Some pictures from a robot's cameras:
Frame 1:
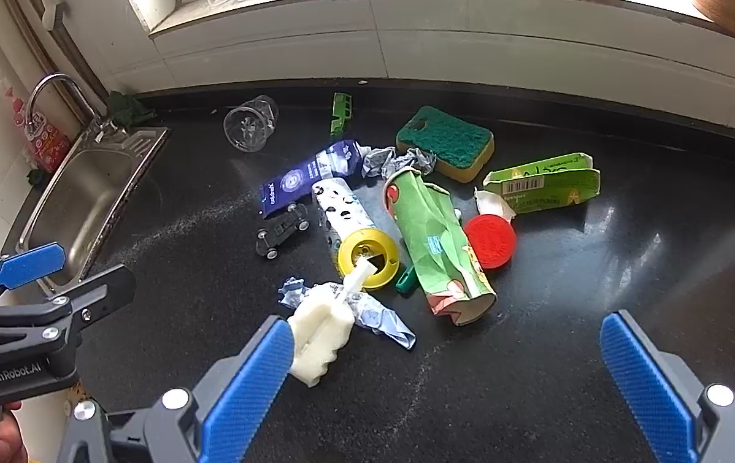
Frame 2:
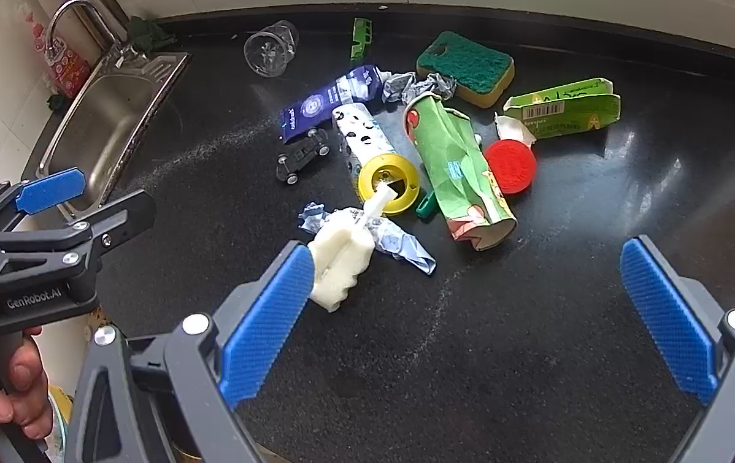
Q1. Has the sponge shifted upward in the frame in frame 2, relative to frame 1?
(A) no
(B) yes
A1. B

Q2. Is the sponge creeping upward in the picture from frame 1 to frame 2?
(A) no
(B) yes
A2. B

